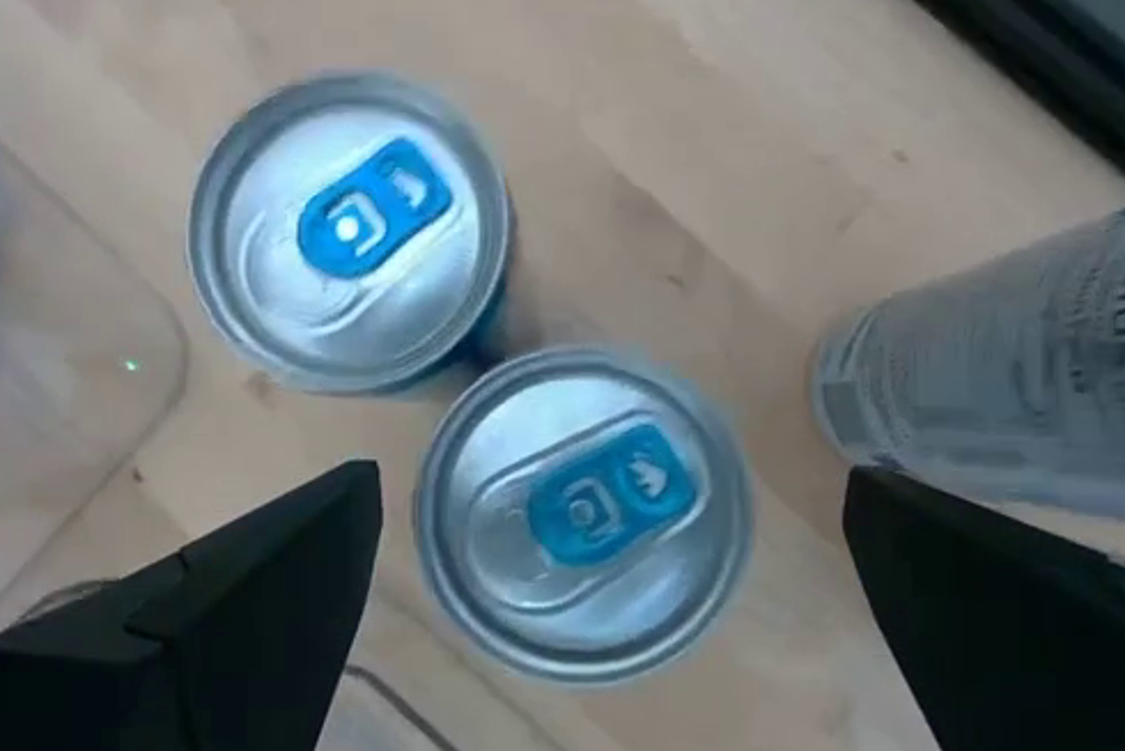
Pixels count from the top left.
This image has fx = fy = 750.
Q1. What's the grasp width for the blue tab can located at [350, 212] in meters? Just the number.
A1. 0.051

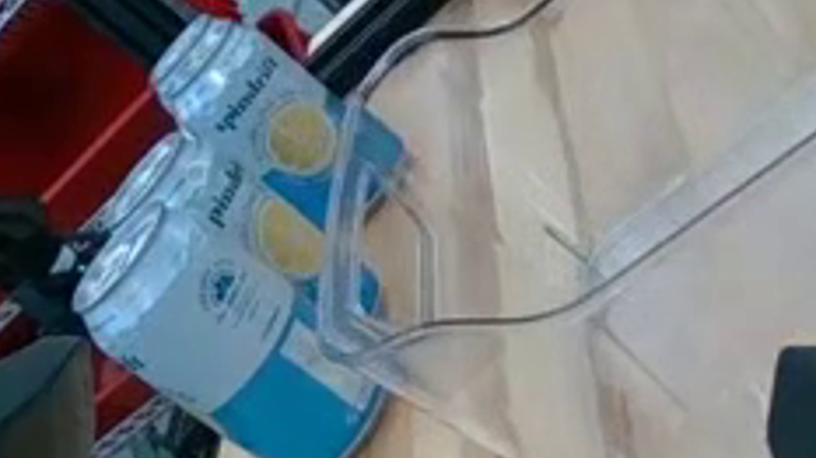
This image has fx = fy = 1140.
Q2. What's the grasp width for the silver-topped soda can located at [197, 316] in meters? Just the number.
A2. 0.063

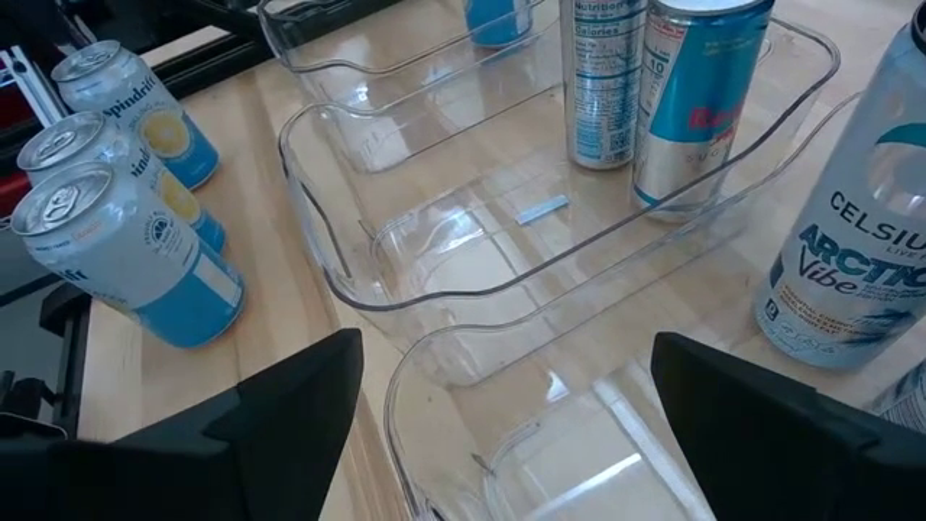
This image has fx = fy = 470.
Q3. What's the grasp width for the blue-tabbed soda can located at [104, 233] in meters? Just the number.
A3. 0.064

